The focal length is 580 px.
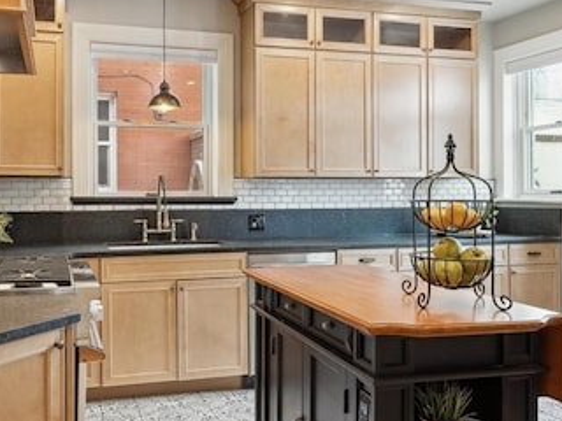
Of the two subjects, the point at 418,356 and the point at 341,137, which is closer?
the point at 418,356

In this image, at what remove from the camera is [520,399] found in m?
1.91

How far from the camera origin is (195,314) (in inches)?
147

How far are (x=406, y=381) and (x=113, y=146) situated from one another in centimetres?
301

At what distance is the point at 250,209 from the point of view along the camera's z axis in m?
4.45

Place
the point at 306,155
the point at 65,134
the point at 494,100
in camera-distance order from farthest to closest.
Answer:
1. the point at 494,100
2. the point at 306,155
3. the point at 65,134

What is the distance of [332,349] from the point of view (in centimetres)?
200

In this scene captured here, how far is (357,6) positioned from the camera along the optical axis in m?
4.41

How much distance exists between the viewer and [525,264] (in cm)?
471

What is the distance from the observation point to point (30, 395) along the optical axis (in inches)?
63.3

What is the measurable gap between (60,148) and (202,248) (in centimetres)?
112

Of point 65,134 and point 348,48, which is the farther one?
point 348,48

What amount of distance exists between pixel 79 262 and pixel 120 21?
71.4 inches

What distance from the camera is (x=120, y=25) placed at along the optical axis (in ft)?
13.1

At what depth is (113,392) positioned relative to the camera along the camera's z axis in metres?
3.62

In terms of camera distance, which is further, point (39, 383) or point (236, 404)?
point (236, 404)

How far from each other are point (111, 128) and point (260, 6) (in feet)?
4.56

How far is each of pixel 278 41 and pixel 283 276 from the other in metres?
2.24

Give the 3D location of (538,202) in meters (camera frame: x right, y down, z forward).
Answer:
(2.00, -0.07, 5.01)

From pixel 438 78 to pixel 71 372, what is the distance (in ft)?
12.4

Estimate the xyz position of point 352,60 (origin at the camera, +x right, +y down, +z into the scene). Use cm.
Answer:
(51, -111, 441)

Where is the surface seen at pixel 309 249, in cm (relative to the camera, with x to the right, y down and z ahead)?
(18, 26, 394)

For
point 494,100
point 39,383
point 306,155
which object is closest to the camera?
point 39,383
